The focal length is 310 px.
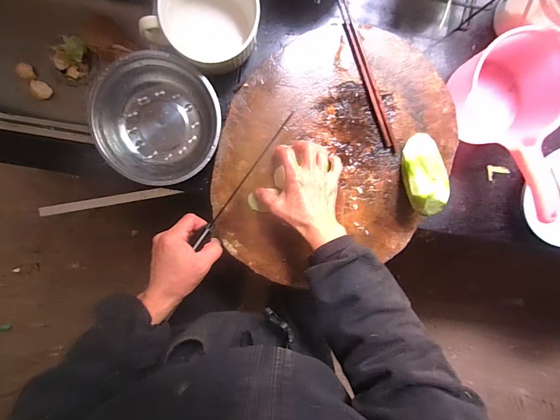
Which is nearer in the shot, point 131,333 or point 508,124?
point 131,333

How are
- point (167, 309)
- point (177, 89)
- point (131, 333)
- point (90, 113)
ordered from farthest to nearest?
point (177, 89) → point (90, 113) → point (167, 309) → point (131, 333)

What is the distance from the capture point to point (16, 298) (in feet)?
4.10

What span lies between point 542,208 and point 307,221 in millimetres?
382

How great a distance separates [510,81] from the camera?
0.59 meters

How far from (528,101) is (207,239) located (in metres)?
0.60

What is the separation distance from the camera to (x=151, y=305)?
353mm

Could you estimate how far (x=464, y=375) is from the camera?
131.6cm

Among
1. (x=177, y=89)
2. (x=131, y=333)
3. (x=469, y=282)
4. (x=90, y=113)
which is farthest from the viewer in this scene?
(x=469, y=282)

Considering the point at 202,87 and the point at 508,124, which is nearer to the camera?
the point at 202,87

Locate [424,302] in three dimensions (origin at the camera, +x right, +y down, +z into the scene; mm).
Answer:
(615, 402, 1342)

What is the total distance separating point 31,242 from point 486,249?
1.82 metres

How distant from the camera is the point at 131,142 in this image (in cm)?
52.7

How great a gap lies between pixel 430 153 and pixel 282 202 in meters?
0.25

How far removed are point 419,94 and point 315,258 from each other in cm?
32.0

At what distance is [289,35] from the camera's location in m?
0.55

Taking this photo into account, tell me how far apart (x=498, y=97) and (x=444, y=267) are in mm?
866

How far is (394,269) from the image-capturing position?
135.1cm

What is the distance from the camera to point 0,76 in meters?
0.67

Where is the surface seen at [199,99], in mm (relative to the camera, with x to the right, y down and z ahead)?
(-139, -187, 528)

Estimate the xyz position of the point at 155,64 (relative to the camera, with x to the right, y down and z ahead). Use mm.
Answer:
(-205, -235, 500)

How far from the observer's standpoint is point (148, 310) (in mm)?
349

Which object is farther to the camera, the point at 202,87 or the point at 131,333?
the point at 202,87
